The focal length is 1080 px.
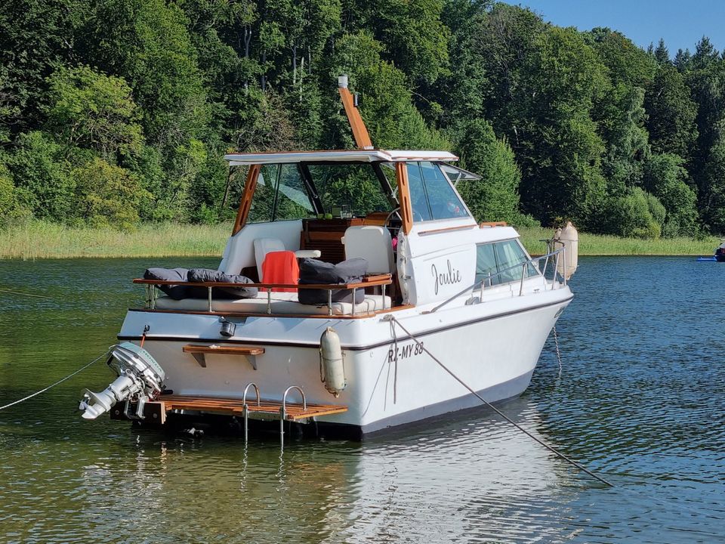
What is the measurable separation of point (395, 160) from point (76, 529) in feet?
16.2

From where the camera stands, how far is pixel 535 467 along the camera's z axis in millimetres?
9750

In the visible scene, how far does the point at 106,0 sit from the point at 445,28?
2603 cm

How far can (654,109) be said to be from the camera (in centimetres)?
7456

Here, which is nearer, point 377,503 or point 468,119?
point 377,503

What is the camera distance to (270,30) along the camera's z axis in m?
58.7

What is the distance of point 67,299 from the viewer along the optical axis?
2256 centimetres

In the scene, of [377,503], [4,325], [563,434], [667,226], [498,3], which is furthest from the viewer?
[498,3]

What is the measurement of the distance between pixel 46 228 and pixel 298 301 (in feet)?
96.8

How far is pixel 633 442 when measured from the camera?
10.8m

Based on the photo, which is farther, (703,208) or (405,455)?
(703,208)

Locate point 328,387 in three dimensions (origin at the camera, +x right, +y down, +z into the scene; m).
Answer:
(-0.30, 1.00, 9.41)

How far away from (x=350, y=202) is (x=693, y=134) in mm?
65729

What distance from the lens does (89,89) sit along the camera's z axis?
153 ft

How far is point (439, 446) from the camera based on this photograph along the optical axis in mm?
10250

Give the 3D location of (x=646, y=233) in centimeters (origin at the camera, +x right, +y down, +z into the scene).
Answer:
(1620, -222, 6175)

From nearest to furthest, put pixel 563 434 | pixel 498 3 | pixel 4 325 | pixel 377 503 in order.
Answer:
pixel 377 503 → pixel 563 434 → pixel 4 325 → pixel 498 3

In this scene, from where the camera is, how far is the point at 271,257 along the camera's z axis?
10.9 meters

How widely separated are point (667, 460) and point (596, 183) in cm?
5764

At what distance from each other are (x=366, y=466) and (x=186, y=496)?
66.8 inches

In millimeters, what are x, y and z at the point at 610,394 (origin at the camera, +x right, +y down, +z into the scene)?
(3033, 1491, 13250)

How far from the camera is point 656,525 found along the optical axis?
318 inches

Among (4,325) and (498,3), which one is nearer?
(4,325)
